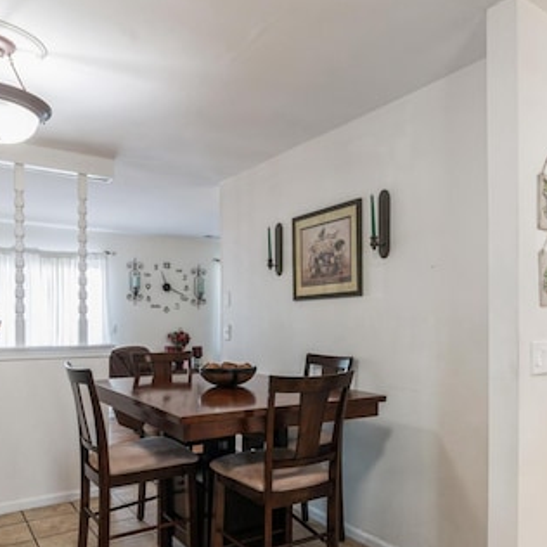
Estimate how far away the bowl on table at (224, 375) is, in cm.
245.5
